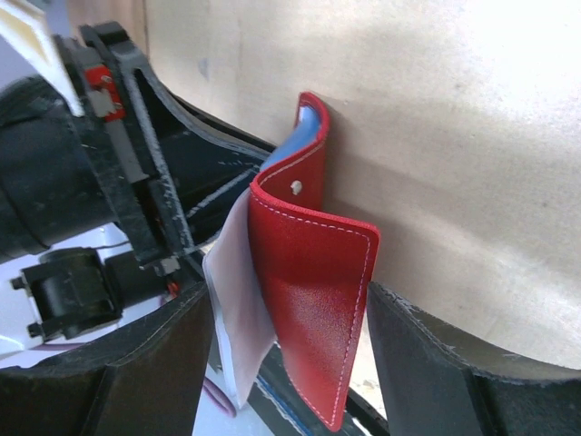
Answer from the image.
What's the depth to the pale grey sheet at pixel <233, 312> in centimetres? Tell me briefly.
15.5 centimetres, roughly.
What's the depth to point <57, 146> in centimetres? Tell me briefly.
15.7 centimetres, roughly.
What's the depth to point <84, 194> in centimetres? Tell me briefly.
16.3 centimetres, roughly.
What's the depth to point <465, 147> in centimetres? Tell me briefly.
16.1 centimetres, roughly.
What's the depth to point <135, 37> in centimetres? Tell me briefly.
36.5 centimetres, roughly.
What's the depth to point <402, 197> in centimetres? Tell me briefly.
19.2 centimetres, roughly.
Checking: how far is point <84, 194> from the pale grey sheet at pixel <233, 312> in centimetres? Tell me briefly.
I get 7.9 centimetres.
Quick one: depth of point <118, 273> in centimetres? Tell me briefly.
Estimated at 42.9 centimetres.
